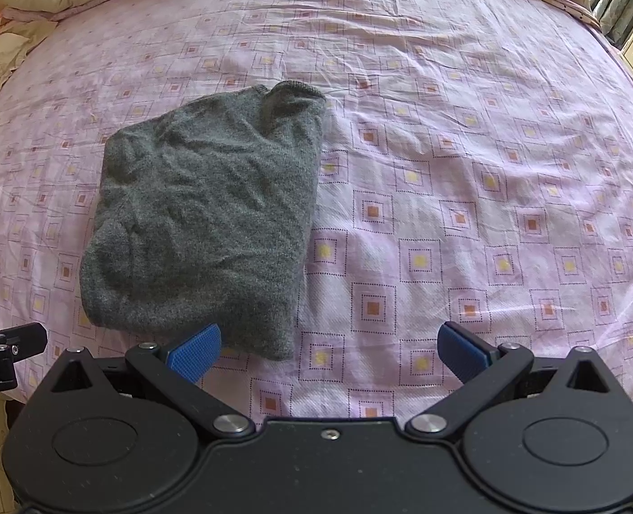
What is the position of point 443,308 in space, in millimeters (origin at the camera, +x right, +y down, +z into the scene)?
(105, 44, 265)

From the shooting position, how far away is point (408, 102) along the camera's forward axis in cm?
34.6

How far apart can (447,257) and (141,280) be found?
259 mm

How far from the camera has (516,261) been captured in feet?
0.900

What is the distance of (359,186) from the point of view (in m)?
0.307

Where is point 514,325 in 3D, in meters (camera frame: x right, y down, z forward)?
(0.172, 0.061, 0.252)

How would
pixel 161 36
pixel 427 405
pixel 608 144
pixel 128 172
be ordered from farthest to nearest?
pixel 161 36
pixel 608 144
pixel 128 172
pixel 427 405

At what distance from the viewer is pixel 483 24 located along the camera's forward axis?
41.6 centimetres

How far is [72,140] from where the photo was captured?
0.358m

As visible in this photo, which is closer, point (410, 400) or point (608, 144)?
point (410, 400)

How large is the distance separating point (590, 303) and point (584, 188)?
0.145 meters

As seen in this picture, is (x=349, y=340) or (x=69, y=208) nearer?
(x=349, y=340)

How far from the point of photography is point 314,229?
0.290m

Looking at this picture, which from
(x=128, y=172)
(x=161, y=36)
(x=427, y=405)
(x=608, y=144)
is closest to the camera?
(x=427, y=405)

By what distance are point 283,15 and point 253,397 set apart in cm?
52.0

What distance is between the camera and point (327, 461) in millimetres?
50

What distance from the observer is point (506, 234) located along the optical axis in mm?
285

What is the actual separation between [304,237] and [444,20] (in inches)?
17.73

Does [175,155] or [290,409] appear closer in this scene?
[290,409]

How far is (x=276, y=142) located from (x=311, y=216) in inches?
3.18

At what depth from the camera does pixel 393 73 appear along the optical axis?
36.4 cm

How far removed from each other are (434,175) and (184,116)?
0.873 feet

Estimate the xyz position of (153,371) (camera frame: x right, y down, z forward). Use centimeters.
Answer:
(-4.2, 3.0, 7.6)
